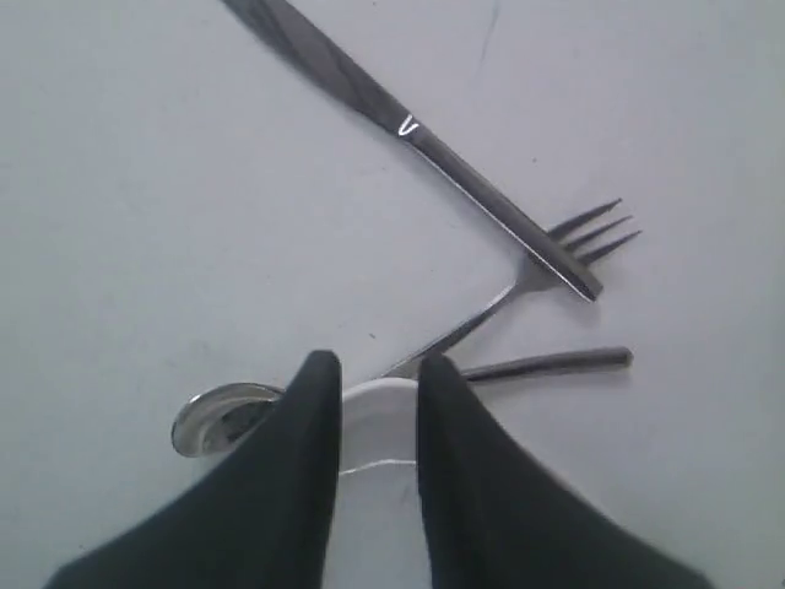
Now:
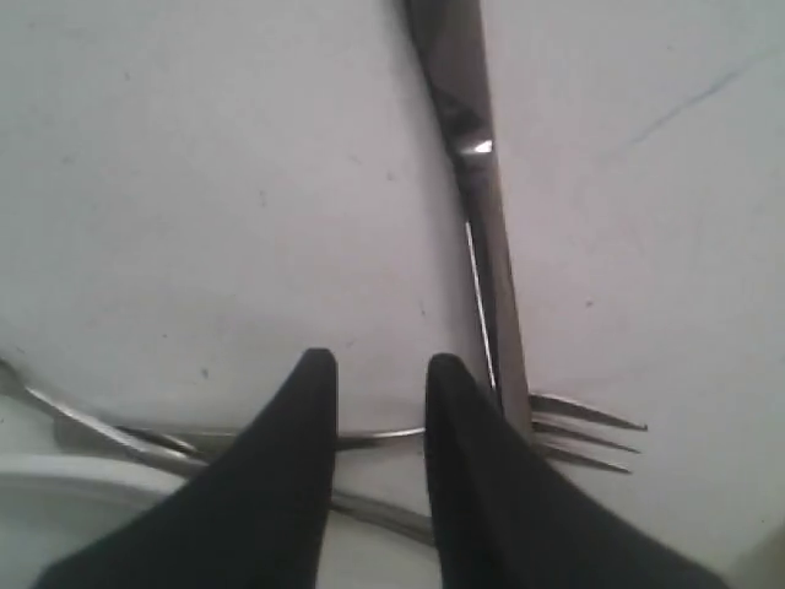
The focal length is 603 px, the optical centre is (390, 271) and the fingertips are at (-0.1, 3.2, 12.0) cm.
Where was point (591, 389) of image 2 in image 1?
[578, 197]
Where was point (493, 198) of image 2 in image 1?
[438, 143]
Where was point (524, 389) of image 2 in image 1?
[539, 232]
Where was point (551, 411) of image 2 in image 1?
[567, 232]
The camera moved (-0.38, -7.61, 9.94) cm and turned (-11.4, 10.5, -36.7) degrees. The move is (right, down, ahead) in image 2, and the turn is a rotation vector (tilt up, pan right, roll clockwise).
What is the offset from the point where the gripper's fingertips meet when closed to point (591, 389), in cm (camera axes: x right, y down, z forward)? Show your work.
In image 1: (578, 197)
Lens distortion: small
Without the rotation = (578, 197) rotated by (11.4, -10.5, 36.7) degrees = (515, 178)
Shift in y = 178 - 389 = -211 px
Pixels from centre = 178 - 271 = -93 px
Depth = (focal length * move down - pixels from centre * move ahead) / shift = (603 * (-7.61) - (-93) * 9.94) / (-211) = (-4588.83 - (-924.42)) / (-211) = -3664.41 / (-211) = 17.4 cm
Right of the camera = (x - centre x) * depth / focal length = (591 - 390) * 17.4 / 603 = 5.8 cm
Down from the camera = (y - centre y) * depth / focal length = (389 - 271) * 17.4 / 603 = 3.4 cm
Offset = (right, down, depth) - fingertips = (5.8, 3.4, 17.4) - (-0.1, 3.2, 12.0) = (5.9, 0.2, 5.4) cm
Between the fingers? no
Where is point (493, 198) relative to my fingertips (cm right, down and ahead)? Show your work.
In image 1: (438, 143)
Lens distortion: small
Without the rotation = (438, 143) rotated by (11.4, -10.5, 36.7) degrees = (443, 44)
Shift in y = 44 - 198 = -154 px
Pixels from centre = 44 - 271 = -227 px
Depth = (focal length * move down - pixels from centre * move ahead) / shift = (603 * (-7.61) - (-227) * 9.94) / (-154) = (-4588.83 - (-2256.38)) / (-154) = -2332.45 / (-154) = 15.1 cm
Right of the camera = (x - centre x) * depth / focal length = (493 - 390) * 15.1 / 603 = 2.6 cm
Down from the camera = (y - centre y) * depth / focal length = (198 - 271) * 15.1 / 603 = -1.8 cm
Offset = (right, down, depth) - fingertips = (2.6, -1.8, 15.1) - (-0.1, 3.2, 12.0) = (2.7, -5.0, 3.1) cm
Between the fingers? no
